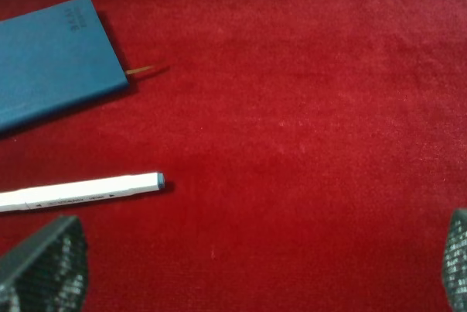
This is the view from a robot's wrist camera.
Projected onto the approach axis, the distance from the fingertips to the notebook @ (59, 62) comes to 15.6 in.
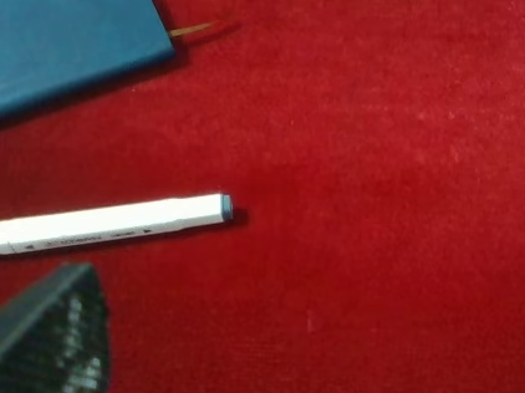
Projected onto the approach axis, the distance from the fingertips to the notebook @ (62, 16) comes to 15.6 in.
